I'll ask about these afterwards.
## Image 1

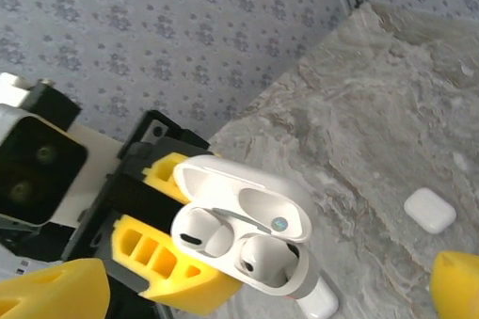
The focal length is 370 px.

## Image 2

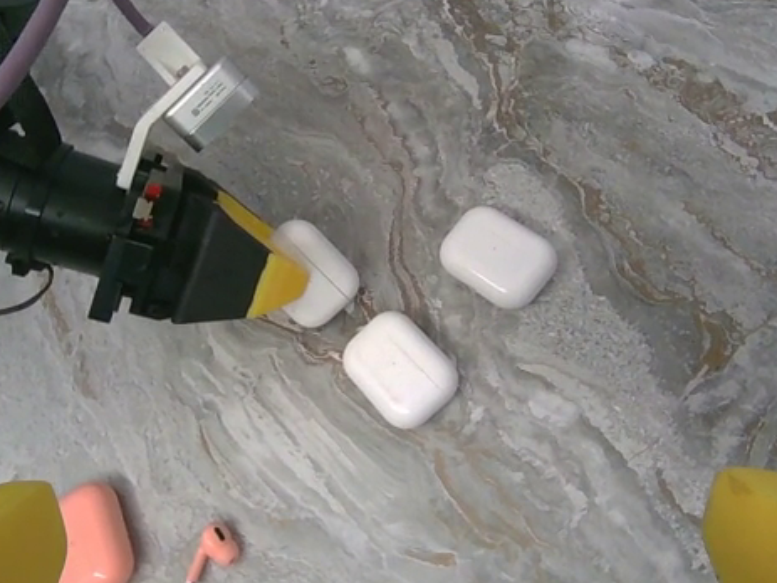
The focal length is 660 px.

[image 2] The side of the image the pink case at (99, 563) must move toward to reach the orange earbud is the right.
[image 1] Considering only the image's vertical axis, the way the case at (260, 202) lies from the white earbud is up.
